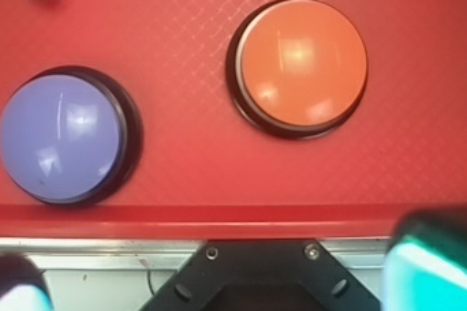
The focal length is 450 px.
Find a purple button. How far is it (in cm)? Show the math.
Pixel: (60, 138)
Endpoints: (25, 189), (94, 85)
Span in the image = √((94 - 25)² + (189 - 85)²) = 125 px
True span ≈ 7.0 cm
Distance from the camera = focal length × true span / span in the image = 450 × 7.0 / 125 = 25.2 cm
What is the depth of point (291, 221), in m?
0.27
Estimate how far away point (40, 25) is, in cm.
28.5
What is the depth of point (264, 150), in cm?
28.3
